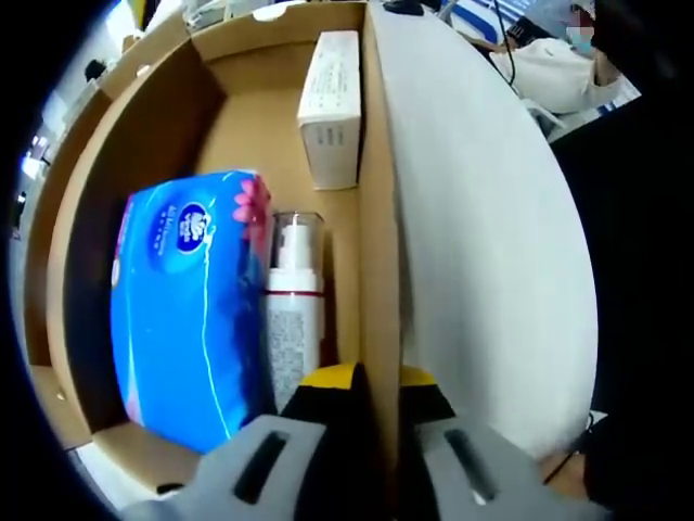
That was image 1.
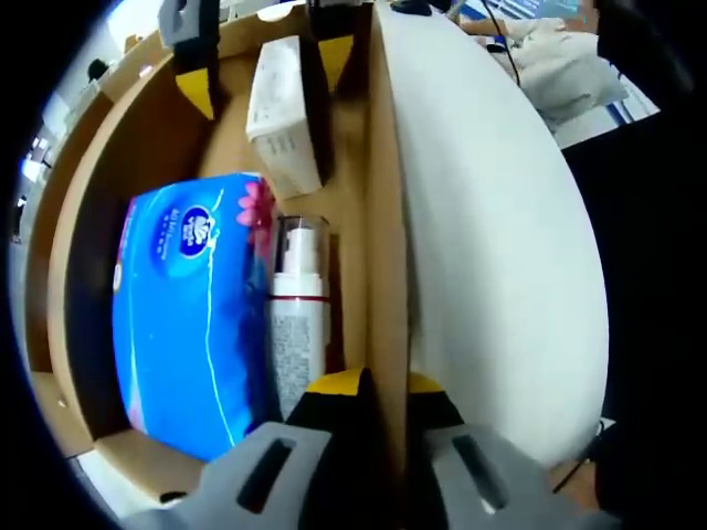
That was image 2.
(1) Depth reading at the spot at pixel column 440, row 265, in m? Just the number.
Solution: 0.143
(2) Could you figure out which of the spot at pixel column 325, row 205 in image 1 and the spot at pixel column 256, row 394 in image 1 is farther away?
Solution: spot at pixel column 325, row 205 in image 1
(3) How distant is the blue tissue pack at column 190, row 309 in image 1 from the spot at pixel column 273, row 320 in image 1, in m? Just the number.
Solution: 0.039
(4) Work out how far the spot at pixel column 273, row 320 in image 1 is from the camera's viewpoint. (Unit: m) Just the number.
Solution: 0.097
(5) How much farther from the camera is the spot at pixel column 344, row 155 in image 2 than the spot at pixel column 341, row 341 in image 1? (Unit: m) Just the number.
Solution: 0.029
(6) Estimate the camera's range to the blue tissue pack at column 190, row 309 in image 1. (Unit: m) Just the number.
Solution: 0.069
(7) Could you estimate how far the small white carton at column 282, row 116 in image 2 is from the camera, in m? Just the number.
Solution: 0.083
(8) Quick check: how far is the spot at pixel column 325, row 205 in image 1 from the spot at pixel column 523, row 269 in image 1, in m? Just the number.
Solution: 0.158
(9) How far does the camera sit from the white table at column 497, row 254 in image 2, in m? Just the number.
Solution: 0.148
